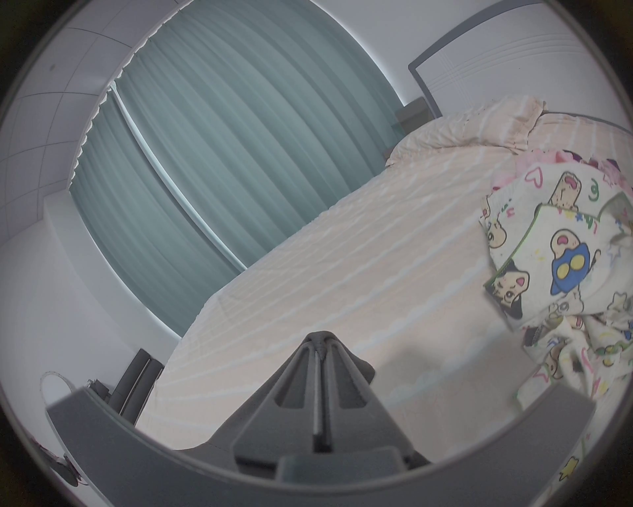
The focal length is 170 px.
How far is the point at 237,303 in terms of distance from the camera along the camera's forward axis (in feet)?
2.141

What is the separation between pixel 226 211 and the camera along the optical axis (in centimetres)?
120.4

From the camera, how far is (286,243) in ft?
2.969

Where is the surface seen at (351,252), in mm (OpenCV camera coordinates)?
(86, -3, 408)

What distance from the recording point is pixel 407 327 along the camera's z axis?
0.182m

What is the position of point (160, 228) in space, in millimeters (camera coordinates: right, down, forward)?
(-1401, -221, 1198)

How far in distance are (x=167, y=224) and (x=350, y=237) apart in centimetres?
158.2

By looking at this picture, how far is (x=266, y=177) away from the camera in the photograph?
1130 millimetres

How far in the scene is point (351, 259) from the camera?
0.385 m

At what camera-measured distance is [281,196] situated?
1.192 metres

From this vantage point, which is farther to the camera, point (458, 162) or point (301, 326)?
point (458, 162)

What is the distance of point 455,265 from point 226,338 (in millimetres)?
595

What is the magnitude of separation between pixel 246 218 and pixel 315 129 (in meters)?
0.818

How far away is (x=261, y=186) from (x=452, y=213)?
1170 millimetres

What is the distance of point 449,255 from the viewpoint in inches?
8.42

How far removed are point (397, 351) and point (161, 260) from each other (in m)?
1.979

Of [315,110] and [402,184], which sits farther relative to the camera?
[315,110]

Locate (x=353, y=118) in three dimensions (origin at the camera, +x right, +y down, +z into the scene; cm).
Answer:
(26.8, -95.8, 100.3)

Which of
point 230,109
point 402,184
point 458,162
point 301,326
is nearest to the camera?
point 301,326

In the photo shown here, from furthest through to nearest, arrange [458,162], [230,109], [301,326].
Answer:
[230,109], [458,162], [301,326]

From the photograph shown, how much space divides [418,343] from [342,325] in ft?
0.391

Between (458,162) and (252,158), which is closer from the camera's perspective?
(458,162)

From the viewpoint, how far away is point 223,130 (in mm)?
952
